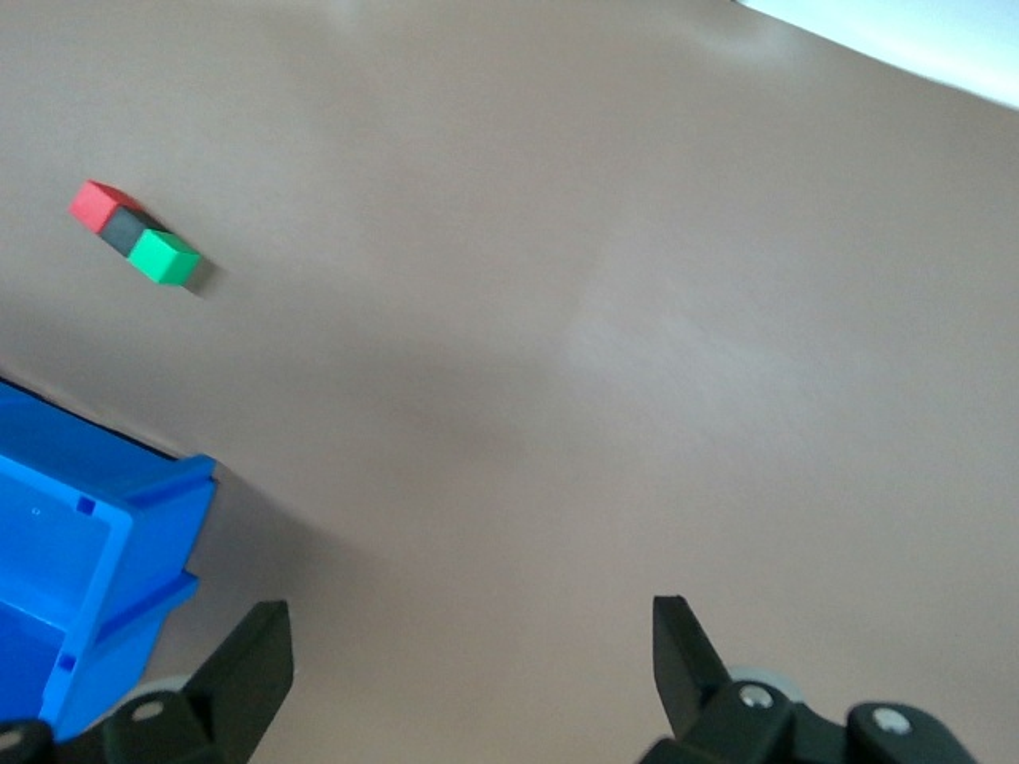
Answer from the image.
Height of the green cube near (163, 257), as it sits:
4.1 cm
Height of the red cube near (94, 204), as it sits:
4.0 cm
